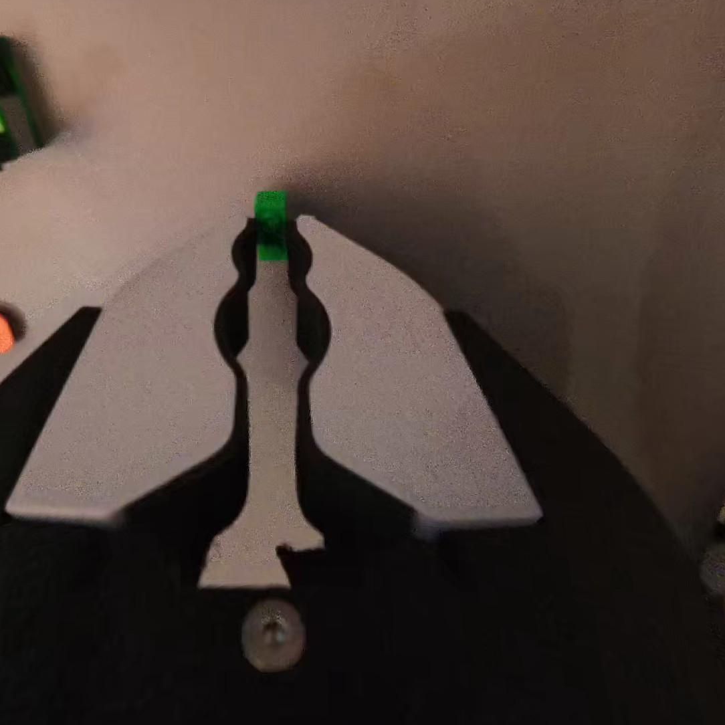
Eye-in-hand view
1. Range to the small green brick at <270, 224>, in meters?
0.132
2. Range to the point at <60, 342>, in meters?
0.081
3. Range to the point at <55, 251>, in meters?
0.152
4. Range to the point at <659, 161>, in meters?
0.149
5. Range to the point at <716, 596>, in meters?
0.218
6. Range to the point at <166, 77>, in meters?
0.127
